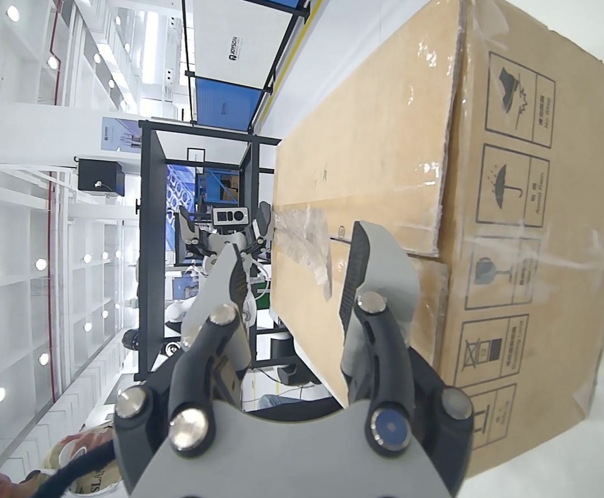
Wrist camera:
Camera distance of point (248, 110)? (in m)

3.700

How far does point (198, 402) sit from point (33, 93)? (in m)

4.982

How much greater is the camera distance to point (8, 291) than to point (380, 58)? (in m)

3.082

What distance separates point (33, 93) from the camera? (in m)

3.124

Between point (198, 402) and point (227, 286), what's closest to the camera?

point (198, 402)

